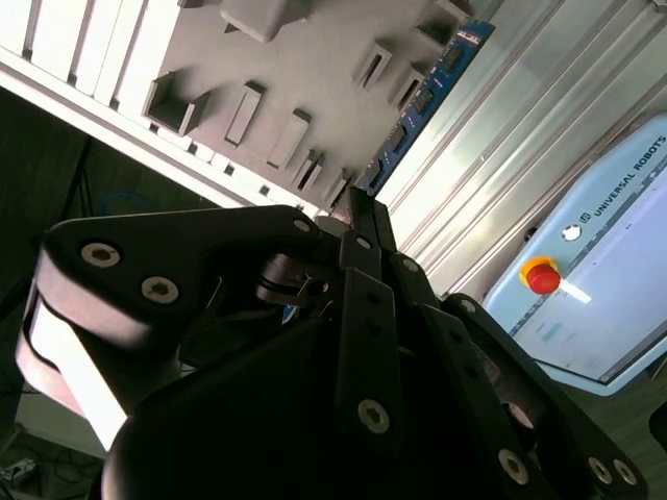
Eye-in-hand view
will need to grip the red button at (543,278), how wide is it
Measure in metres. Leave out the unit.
0.030
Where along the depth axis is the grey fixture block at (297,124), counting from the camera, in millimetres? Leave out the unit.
367
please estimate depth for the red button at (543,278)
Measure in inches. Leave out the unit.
15.3
